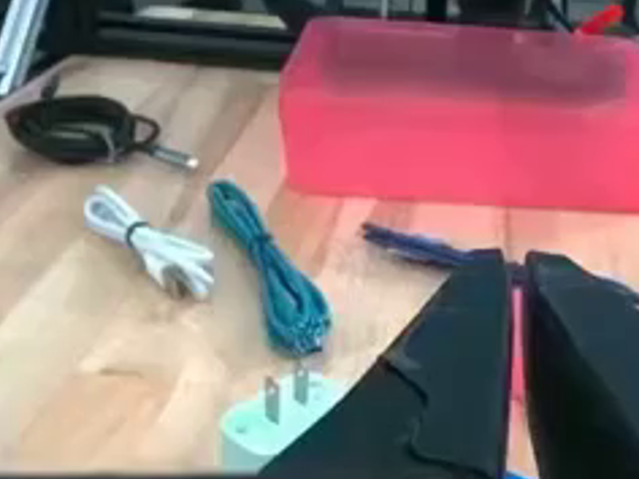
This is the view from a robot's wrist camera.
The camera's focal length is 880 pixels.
**distance from camera to the point at (380, 112)? I need it in cm. A rough figure will do.**
52cm.

**Give me the depth of the point at (79, 166). I need it in cm. A rough figure will do.**
59cm.

**Give the 3D distance separating the point at (502, 185) and the point at (396, 142). I need it in cm. A rough figure will do.**
7cm.

**Does the gap between the lens and the point at (31, 312) exceed 60cm?**
No.

**depth from camera for the point at (396, 142)
I need it in cm. A rough figure will do.**
53cm.

**What's the depth to the point at (448, 401)? I need it in cm. A rough figure will do.**
7cm.

**The point at (380, 112) to the point at (79, 166), how far? I need it in cm. A rough figure will do.**
20cm.

**Work out whether the point at (182, 69) or the point at (502, 185) is the more distant one.**
The point at (182, 69).

